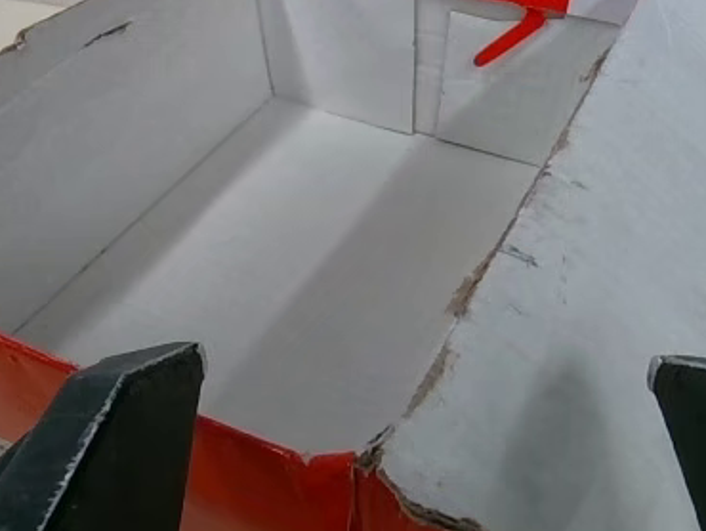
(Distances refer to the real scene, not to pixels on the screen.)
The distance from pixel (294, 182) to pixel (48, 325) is one hundred millimetres.
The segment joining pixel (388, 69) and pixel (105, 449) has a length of two hundred forty-three millimetres.
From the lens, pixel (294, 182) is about two hundred eighty-one millimetres away.
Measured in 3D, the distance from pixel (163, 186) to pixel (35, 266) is sixty millimetres.
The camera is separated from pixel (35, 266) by two hundred thirty-one millimetres.
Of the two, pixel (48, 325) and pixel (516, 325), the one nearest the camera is pixel (516, 325).
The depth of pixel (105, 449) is sixty-seven millimetres.
